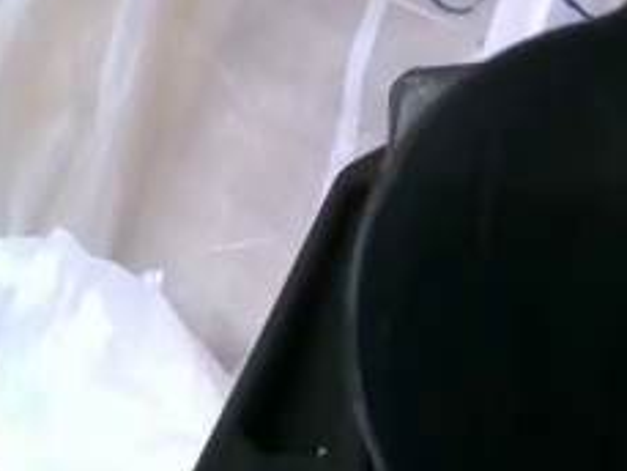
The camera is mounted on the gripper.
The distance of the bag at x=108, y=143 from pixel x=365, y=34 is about 0.107 m.
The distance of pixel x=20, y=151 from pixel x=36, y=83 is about 0.028 m.
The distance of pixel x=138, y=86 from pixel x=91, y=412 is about 0.143 m.
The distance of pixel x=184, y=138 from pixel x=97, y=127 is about 0.033 m.
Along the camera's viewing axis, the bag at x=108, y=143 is 0.357 m out.
